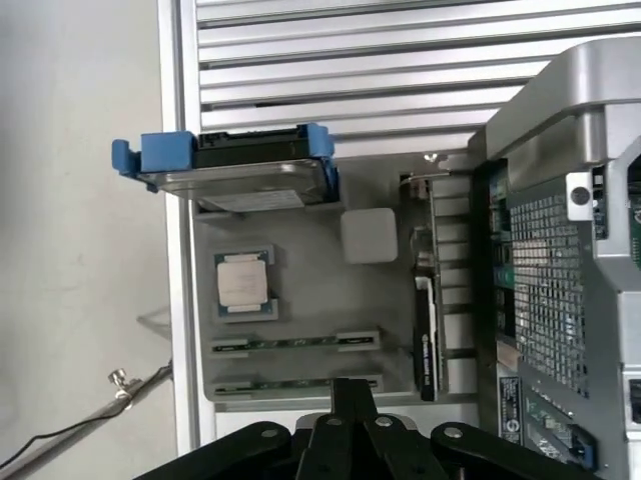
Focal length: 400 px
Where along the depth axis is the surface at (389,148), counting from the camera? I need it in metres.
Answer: Approximately 0.359m.
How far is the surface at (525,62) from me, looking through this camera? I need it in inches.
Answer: Approximately 13.9in.
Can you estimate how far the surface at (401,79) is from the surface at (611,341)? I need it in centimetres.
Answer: Approximately 27.4cm.
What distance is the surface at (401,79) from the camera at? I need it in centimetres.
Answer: Approximately 36.2cm.
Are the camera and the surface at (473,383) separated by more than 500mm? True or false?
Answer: False.
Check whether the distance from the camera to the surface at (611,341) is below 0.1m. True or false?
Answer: False.
